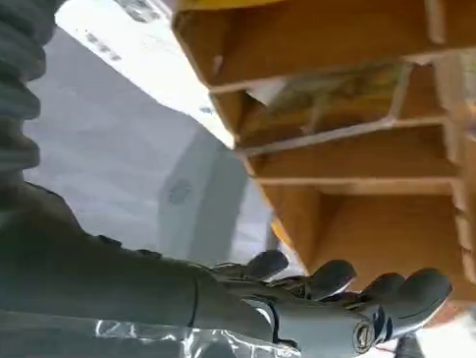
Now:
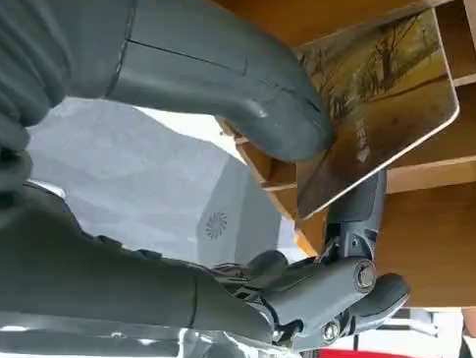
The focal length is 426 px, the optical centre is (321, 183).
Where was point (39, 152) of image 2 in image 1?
out of view
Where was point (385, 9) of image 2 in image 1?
[374, 56]
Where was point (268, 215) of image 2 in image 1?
[234, 189]
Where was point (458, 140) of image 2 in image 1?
[420, 165]
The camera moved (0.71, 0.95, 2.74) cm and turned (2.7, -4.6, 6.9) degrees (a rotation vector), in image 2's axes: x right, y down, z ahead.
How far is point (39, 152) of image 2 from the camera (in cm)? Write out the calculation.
In image 1: out of view, so can't triangulate
Estimated depth ~ 221.5 cm
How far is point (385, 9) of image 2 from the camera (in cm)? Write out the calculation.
In image 1: (374, 56)
Lens distortion: small
Without the rotation = (374, 56) rotated by (-2.7, 4.6, -6.9) degrees = (394, 69)
Shift in y = 69 - 9 = 60 px
Pixels from centre = 69 - 183 = -114 px
Depth = (focal length * move down - pixels from centre * move ahead) / shift = (426 * 0.95 - (-114) * 2.74) / 60 = (404.7 - (-312.36)) / 60 = 717.06 / 60 = 12.0 cm
